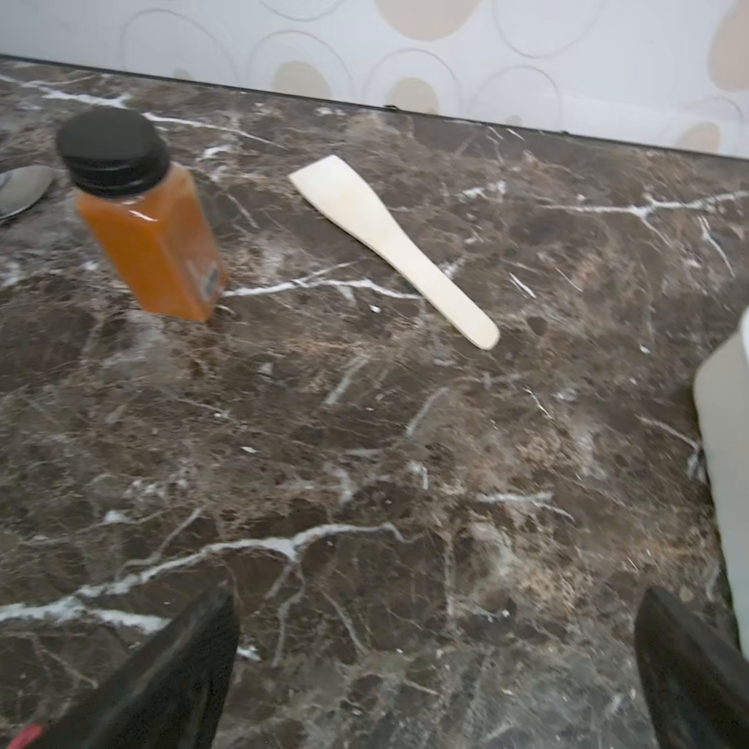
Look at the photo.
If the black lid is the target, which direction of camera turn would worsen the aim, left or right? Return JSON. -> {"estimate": "right"}
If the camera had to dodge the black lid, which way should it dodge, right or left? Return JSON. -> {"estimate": "right"}
